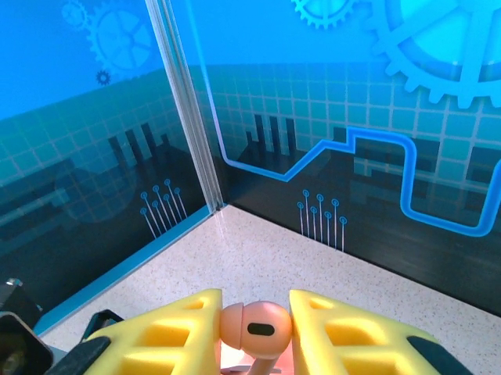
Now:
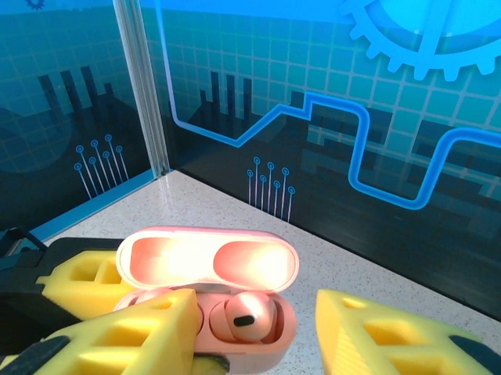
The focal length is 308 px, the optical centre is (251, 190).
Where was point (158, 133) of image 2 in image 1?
[211, 172]
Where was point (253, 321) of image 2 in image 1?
moved
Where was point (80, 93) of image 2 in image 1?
[141, 147]
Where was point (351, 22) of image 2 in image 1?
[385, 60]
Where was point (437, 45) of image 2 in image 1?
[479, 74]
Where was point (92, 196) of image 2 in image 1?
[157, 236]
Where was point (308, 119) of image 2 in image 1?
[353, 152]
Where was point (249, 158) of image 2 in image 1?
[298, 191]
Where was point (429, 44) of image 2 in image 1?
[470, 74]
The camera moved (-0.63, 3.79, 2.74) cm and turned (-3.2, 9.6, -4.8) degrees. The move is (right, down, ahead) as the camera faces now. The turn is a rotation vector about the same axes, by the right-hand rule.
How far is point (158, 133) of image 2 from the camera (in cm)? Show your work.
Match in image 1: (211, 172)
Lens distortion: small
Corrected for the turn = (211, 172) rotated by (3.2, -9.6, 4.8) degrees = (159, 148)
Disparity in y = 148 − 133 = 15 px
Pixels from centre = 148 − 190 = -42 px
Depth = (focal length × move down − pixels from centre × move ahead) ÷ disparity = (308 × 3.79 − (-42) × 2.74) ÷ 15 = (1167.32 − (-115.08)) ÷ 15 = 1282.4 ÷ 15 = 85.5 cm
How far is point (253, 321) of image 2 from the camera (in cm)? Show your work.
Match in image 1: it moved, so can't triangulate
Estimated depth ≈ 9.4 cm
